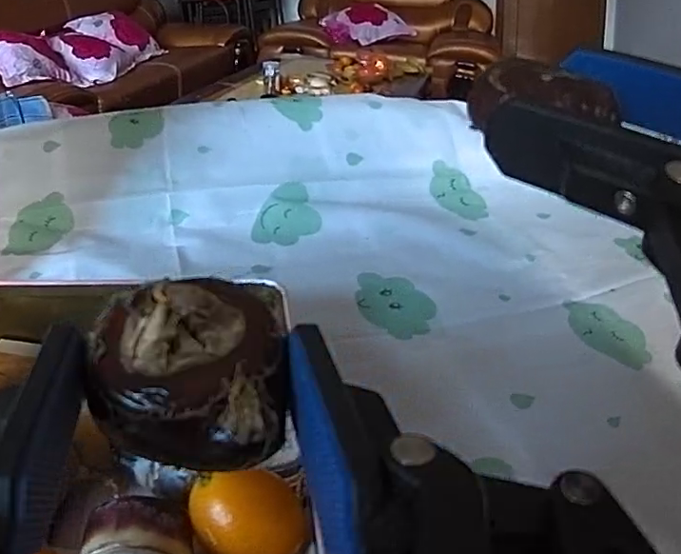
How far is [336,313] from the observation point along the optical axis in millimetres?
323

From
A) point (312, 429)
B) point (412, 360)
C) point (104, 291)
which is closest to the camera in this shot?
point (312, 429)

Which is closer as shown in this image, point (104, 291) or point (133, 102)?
point (104, 291)

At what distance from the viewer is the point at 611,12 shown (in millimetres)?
3794

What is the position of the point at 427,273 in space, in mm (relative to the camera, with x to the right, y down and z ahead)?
(55, -1, 366)

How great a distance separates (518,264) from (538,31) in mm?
4260

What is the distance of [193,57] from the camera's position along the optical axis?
295.0 centimetres

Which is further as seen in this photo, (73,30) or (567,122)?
(73,30)

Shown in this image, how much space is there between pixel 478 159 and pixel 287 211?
7.12 inches

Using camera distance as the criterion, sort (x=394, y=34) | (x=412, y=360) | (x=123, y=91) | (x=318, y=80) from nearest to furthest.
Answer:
(x=412, y=360)
(x=318, y=80)
(x=123, y=91)
(x=394, y=34)

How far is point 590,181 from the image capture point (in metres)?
0.110

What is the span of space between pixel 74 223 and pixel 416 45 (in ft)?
10.826

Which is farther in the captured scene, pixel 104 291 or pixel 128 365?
pixel 104 291

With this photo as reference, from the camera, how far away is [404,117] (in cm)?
48.0

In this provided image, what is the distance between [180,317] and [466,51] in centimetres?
353.4

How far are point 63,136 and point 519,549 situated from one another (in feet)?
1.401

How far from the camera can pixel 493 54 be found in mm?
3295

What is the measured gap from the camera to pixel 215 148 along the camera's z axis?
42.9 centimetres

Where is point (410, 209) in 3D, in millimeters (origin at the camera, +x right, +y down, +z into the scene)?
(53, -49, 434)

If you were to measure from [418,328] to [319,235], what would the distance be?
4.63 inches

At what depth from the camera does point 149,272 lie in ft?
1.110

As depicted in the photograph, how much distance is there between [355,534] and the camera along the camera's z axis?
0.076 meters

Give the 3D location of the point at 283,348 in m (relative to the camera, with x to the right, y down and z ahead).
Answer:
(-0.011, 0.015, 0.119)
